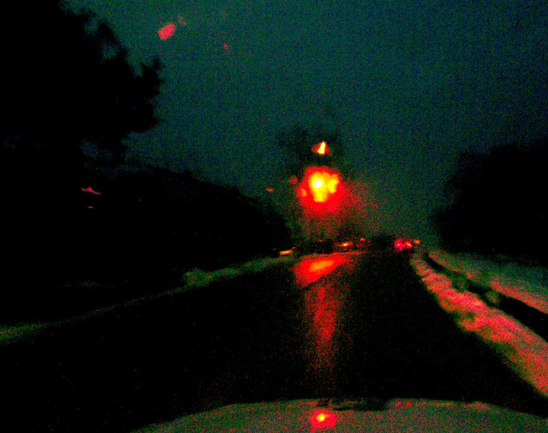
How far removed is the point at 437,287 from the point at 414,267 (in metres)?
7.82

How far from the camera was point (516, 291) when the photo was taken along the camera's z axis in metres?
8.96

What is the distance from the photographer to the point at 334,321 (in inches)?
298

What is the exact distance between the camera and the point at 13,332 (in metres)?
7.28

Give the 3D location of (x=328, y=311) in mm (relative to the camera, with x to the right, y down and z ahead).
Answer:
(1155, 1851, 8522)

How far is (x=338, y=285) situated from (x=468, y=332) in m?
6.92

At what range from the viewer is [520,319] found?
6245mm

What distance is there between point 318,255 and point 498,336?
31.6 m

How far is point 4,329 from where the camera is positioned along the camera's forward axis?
7286 mm

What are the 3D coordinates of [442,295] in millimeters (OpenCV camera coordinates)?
(3884, 1787, 9500)

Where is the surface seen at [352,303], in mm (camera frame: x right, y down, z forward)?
(1804, 1887, 9475)

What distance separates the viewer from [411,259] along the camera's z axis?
2367 centimetres

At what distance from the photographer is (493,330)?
563cm

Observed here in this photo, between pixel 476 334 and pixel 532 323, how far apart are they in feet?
3.15

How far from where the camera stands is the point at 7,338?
7.09 metres

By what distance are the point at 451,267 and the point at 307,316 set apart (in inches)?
439

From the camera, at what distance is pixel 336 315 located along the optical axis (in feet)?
26.3

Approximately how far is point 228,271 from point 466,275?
29.8ft
